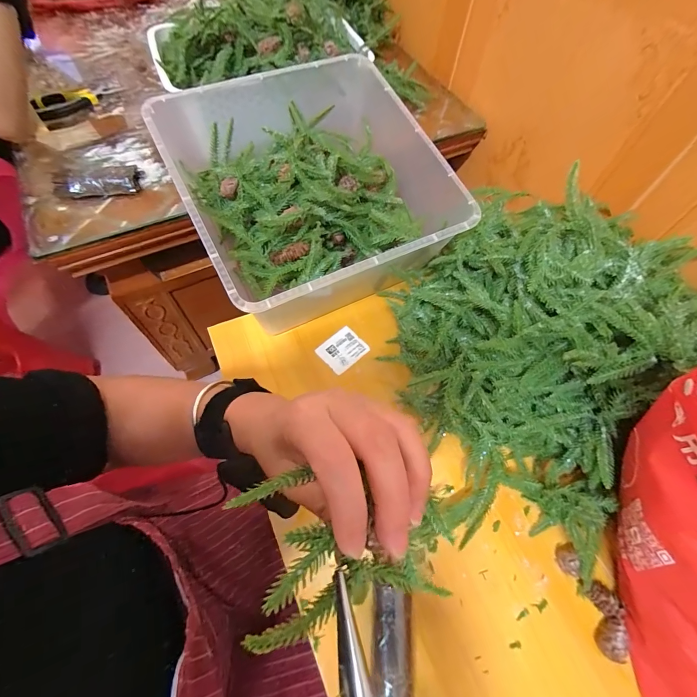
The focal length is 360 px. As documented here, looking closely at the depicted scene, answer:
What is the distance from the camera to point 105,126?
0.64 m

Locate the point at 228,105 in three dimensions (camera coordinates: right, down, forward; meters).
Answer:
(-0.175, -0.353, 0.517)

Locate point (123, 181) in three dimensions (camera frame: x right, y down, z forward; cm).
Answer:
(-33.8, -25.2, 53.5)

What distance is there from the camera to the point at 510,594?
0.35 metres

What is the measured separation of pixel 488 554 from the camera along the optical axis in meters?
0.37

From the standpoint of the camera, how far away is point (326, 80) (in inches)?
20.04

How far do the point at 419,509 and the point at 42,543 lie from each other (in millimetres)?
197

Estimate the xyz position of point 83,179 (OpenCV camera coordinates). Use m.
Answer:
(-0.395, -0.253, 0.530)

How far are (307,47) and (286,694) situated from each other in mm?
780

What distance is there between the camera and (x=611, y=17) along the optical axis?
0.49 metres

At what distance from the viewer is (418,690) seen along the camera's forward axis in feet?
1.04

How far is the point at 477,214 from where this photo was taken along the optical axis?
0.41m

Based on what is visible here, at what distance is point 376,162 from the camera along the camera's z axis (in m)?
0.51

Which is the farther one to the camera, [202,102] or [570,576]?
[202,102]

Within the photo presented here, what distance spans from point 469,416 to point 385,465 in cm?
25.3

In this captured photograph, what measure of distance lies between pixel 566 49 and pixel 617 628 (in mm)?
755

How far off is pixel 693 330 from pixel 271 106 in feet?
1.93

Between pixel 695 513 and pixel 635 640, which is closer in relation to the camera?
pixel 695 513

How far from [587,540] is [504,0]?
79.4cm

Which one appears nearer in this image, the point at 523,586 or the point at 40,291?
the point at 523,586

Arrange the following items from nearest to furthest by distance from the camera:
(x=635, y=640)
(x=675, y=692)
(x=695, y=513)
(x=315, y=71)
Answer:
(x=695, y=513) → (x=675, y=692) → (x=635, y=640) → (x=315, y=71)

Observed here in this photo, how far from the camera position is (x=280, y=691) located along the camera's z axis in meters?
0.34

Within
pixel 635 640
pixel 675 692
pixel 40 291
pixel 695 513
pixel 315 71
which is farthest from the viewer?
pixel 40 291
